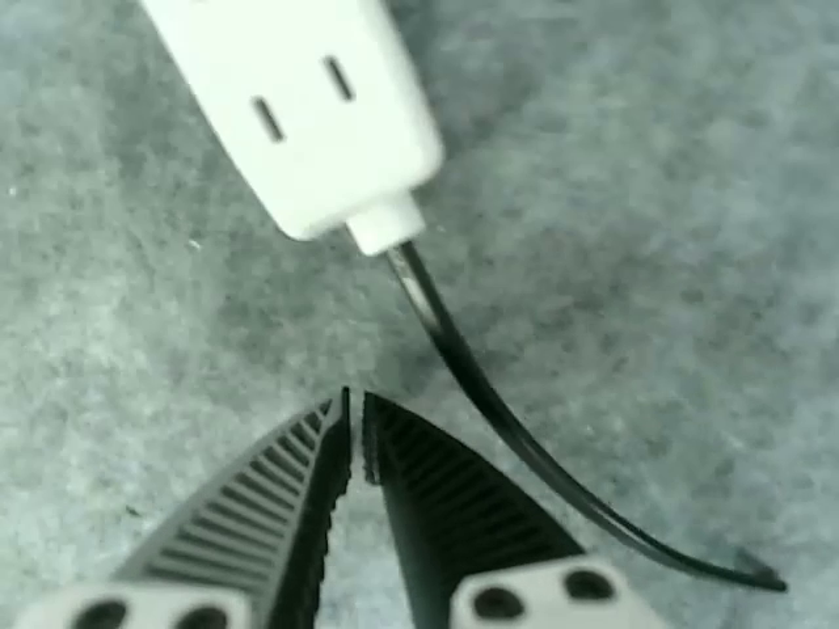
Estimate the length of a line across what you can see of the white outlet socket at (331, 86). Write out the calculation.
Real span ≈ 3.1 cm
Edges: (224, 148), (404, 46)
Span in the image = sqrt((404 - 224)^2 + (148 - 46)^2) = 207 px
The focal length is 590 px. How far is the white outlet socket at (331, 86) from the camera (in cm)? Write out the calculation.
Distance from the camera = focal length * real span / span in the image = 590 * 3.1 / 207 = 8.8 cm
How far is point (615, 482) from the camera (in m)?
0.130
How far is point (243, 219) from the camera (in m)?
0.114
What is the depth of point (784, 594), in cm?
13.9
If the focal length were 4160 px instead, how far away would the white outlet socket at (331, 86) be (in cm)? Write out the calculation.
Distance from the camera = focal length * real span / span in the image = 4160 * 3.1 / 207 = 62.3 cm
